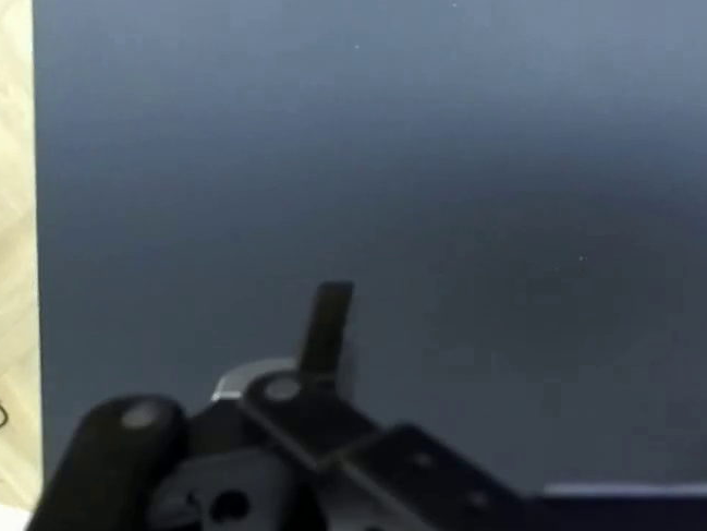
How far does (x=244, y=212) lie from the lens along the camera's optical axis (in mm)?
516

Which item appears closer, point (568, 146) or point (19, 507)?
point (568, 146)

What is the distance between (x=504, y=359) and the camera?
0.491 metres

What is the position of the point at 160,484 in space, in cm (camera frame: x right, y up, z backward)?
(-2.3, -2.6, -10.1)

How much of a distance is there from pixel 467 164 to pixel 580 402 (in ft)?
0.531

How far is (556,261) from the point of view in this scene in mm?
468

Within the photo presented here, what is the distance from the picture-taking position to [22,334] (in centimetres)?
160.2

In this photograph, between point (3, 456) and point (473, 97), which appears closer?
point (473, 97)

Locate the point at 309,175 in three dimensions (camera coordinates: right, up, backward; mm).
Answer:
(-26, 56, -497)

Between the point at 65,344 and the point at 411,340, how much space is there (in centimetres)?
24.6

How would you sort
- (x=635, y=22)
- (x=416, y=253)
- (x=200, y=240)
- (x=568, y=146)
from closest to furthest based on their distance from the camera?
(x=635, y=22), (x=568, y=146), (x=416, y=253), (x=200, y=240)

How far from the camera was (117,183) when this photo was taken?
0.536m

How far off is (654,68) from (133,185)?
13.07 inches

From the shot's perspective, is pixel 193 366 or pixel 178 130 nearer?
pixel 178 130

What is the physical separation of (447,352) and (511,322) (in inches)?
1.79

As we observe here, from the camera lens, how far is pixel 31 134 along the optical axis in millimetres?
1484

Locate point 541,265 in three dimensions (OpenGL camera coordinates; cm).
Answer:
(11.3, 0.0, -47.0)

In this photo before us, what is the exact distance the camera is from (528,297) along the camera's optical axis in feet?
1.567

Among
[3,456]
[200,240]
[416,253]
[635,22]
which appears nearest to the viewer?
[635,22]

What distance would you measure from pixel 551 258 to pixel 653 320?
0.227 ft

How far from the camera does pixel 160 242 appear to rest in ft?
1.765

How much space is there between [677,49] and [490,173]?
0.408 feet

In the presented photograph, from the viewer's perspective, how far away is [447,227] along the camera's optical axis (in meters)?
0.481
